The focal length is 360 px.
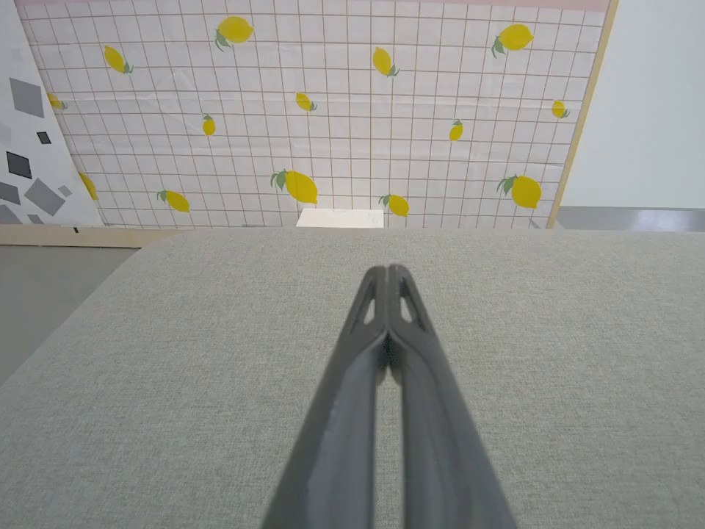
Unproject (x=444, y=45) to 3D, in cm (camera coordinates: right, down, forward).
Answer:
(19.6, -46.7, 73.0)

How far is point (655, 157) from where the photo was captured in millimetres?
986

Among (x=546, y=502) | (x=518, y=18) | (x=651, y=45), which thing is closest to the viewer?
(x=546, y=502)

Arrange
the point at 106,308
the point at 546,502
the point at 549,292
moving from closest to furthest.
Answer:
the point at 546,502
the point at 549,292
the point at 106,308

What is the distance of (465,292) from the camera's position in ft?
1.077

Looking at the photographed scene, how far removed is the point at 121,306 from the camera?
1.151ft

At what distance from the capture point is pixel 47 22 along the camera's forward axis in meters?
0.743

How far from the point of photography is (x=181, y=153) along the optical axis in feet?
2.963

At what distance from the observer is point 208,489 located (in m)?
0.205

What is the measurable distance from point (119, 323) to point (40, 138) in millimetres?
884

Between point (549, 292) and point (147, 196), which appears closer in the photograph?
point (549, 292)

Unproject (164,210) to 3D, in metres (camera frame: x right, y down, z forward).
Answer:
(-0.519, -0.151, 1.005)

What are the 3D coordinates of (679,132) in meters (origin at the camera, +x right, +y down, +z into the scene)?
(0.946, -0.381, 0.939)

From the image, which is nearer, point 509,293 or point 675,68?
point 509,293

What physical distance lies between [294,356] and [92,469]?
13.6 cm

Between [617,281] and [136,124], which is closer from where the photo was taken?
[617,281]

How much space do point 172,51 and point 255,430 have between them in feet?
2.781

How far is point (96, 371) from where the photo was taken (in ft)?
0.930

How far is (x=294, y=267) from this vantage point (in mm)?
379

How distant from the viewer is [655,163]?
3.267 ft

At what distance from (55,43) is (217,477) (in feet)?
3.292

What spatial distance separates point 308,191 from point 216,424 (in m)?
0.770

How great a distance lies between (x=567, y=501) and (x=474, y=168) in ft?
2.654
